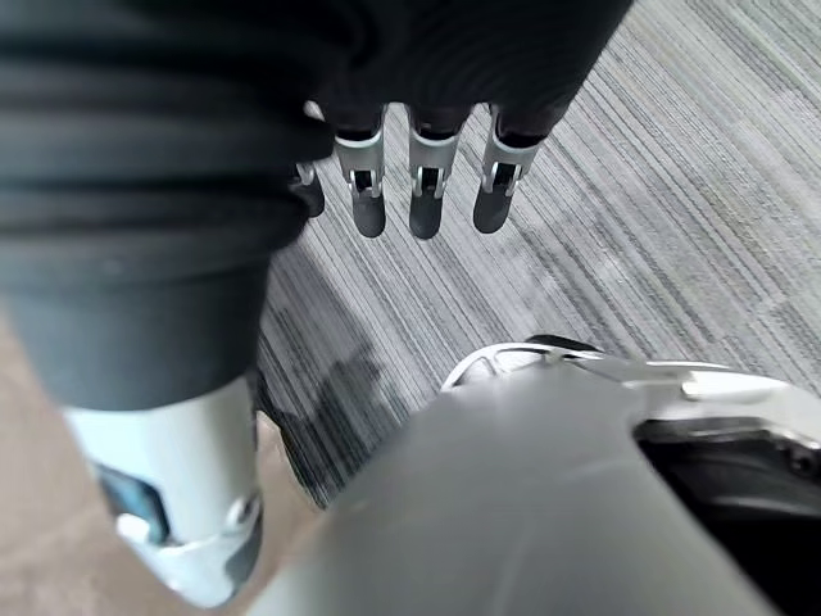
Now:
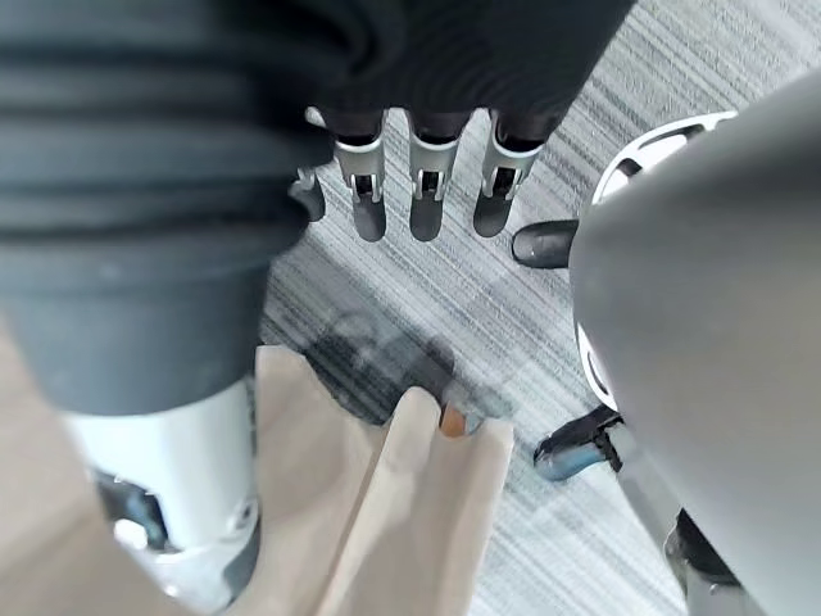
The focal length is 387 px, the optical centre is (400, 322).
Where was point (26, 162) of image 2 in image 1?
on the gripper
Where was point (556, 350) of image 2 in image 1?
hidden
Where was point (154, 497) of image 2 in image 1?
on the gripper
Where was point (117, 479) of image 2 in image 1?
on the gripper
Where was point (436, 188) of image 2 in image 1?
on the gripper
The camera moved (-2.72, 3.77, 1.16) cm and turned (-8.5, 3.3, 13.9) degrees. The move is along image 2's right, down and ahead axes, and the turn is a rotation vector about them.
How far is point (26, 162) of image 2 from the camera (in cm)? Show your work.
In image 1: it moves with the camera, so can't triangulate
Depth ≈ 3.9 cm
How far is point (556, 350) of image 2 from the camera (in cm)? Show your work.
In image 1: hidden, so can't triangulate
Depth ≈ 62.1 cm
